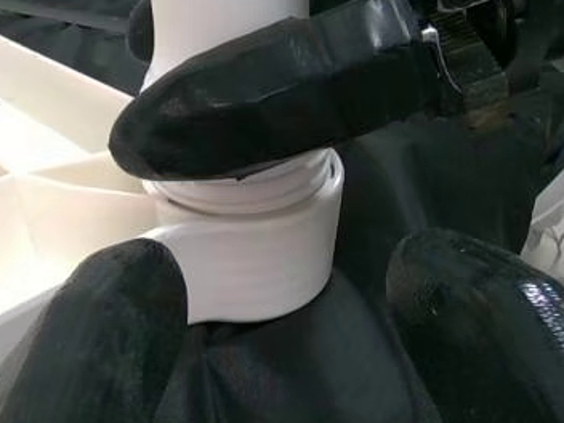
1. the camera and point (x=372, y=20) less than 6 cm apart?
no
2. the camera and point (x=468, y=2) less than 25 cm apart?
yes
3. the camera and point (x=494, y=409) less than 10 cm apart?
yes
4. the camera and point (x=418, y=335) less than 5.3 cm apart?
no
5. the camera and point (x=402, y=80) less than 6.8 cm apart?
no
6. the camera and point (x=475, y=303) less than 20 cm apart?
yes
